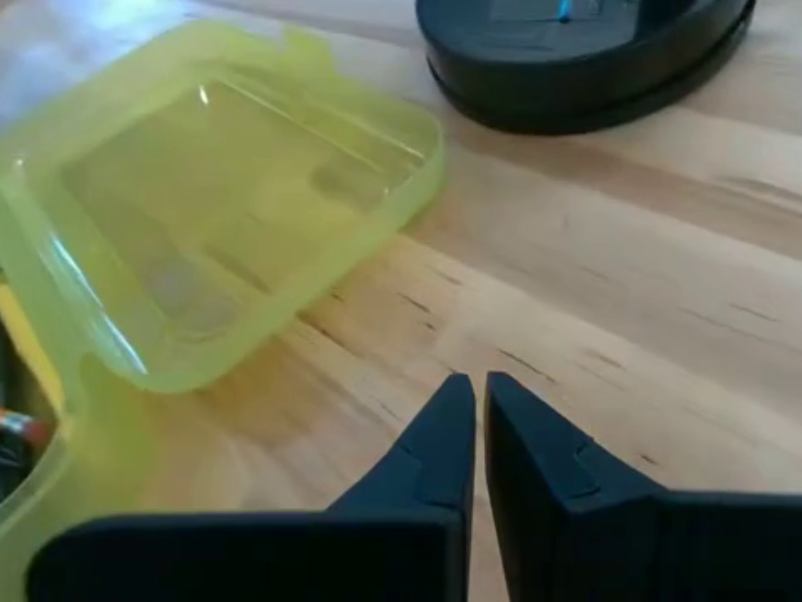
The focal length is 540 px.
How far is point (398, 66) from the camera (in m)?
0.257
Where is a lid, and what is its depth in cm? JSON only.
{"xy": [213, 184], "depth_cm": 25.6}
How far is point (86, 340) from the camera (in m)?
0.197
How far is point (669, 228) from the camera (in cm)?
17.0
